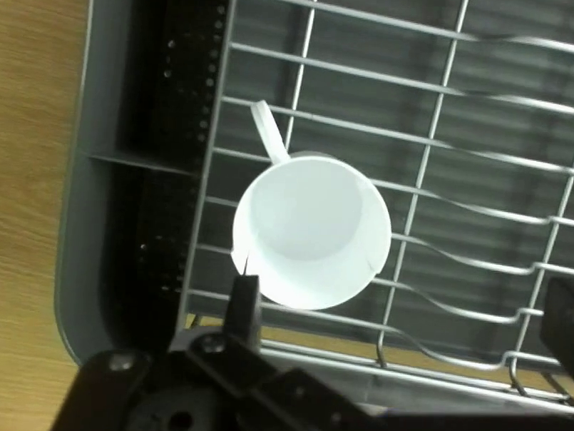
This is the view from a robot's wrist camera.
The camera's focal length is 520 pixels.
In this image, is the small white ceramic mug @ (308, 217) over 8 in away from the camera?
yes

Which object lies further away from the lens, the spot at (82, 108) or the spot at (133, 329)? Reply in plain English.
The spot at (133, 329) is further.

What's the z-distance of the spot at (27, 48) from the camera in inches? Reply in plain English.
Maybe 13.7 in.

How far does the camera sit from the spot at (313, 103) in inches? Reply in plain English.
12.5 in or so.

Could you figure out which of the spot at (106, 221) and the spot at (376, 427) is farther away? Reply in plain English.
That would be the spot at (106, 221).

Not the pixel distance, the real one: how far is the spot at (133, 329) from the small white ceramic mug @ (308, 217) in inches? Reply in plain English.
Around 4.5 in.

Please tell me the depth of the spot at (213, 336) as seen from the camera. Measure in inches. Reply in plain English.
About 4.6 in.

